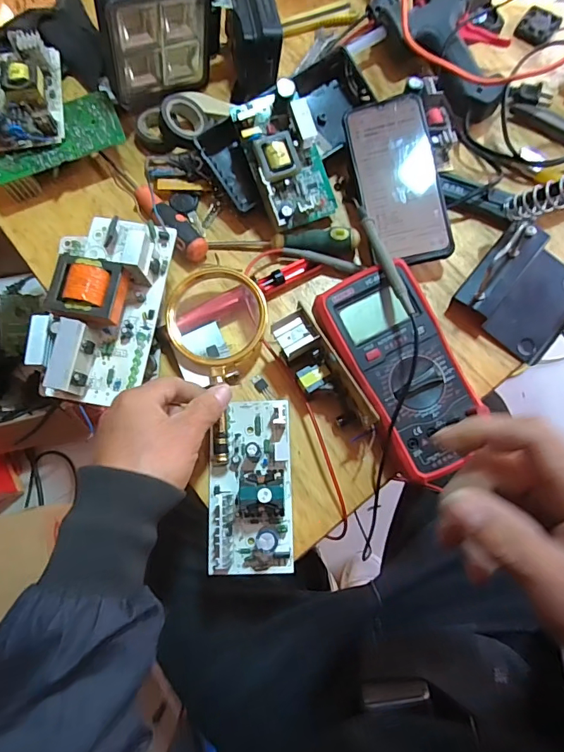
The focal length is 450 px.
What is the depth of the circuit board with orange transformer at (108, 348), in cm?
37.3
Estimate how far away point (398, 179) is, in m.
0.428
